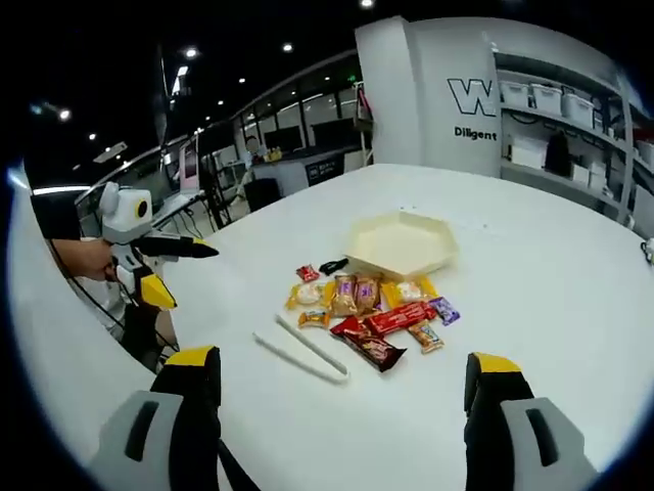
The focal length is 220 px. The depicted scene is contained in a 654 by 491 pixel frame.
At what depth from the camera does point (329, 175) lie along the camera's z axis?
7.898ft

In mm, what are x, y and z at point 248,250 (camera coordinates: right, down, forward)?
(-222, -13, 498)

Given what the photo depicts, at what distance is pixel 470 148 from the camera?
196.5 cm

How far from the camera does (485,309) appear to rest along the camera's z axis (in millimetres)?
245

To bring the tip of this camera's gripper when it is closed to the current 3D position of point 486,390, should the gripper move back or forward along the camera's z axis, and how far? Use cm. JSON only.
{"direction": "back", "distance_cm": 6.9}

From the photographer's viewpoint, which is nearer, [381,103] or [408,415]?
[408,415]

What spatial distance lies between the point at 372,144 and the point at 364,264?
2.648 metres

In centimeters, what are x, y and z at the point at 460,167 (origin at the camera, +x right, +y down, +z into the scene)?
(146.6, -107.1, 216.8)

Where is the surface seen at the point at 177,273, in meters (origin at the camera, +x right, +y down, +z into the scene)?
(-0.436, 0.049, 0.461)

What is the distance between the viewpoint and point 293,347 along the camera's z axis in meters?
0.253

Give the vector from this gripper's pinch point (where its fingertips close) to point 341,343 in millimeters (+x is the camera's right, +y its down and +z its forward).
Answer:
(-8, 53, 123)

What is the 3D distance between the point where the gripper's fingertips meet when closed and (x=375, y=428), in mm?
114

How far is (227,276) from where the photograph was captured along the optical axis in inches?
16.24

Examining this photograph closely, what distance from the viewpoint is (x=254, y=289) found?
364mm

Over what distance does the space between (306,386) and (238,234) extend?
0.512 meters

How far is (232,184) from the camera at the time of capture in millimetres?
4196

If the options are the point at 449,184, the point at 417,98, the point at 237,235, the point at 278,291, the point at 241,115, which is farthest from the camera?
the point at 241,115

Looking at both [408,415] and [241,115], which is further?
[241,115]

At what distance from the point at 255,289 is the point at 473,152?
2.670 m

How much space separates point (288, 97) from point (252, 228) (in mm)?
4477

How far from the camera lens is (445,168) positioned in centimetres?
230.8

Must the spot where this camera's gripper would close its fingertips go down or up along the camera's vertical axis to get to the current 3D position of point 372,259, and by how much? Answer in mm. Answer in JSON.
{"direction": "up", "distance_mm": 49}

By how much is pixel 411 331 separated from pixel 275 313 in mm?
196

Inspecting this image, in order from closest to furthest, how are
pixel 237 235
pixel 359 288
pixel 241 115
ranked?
pixel 359 288 < pixel 237 235 < pixel 241 115

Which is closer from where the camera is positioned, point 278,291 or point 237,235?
point 278,291

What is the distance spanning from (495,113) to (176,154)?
632.8 cm

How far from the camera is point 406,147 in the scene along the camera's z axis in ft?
7.455
